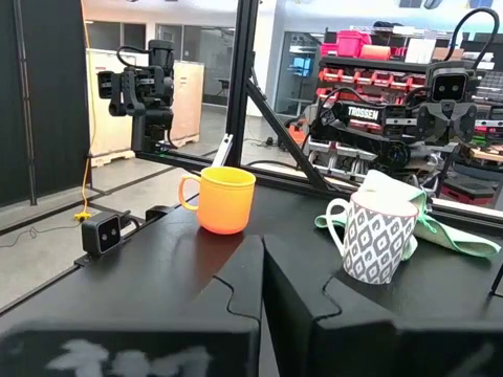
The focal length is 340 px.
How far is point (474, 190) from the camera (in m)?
2.98
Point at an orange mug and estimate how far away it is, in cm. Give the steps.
Position in the image: (221, 205)
Edge pixels: (209, 230), (220, 167)
Size in pixels = √((220 - 209)² + (230 - 167)²) = 64 px
True size ≈ 10.5 cm
Distance = focal length × true size / size in pixels = 340 × 10.5 / 64 = 55.8 cm
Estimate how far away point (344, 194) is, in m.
0.74
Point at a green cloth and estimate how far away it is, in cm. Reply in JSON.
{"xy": [438, 234], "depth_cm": 56.9}
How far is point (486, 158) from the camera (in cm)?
211.2
